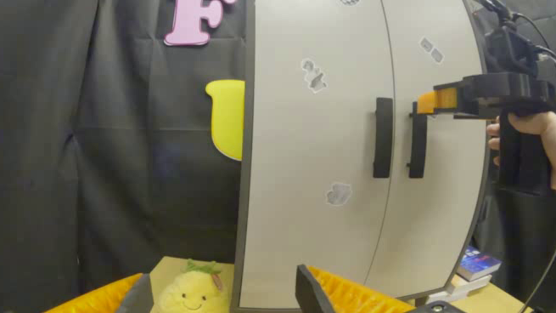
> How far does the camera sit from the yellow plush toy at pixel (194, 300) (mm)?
Roughly 527 mm.
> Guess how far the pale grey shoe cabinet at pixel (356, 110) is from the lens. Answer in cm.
Roughly 48 cm.
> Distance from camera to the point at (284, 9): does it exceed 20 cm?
Yes.
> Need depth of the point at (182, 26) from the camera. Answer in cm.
Roughly 97 cm.
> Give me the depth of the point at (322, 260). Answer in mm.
Roughly 499 mm.
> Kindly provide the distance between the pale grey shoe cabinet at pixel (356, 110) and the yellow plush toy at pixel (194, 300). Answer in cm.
Roughly 57 cm.
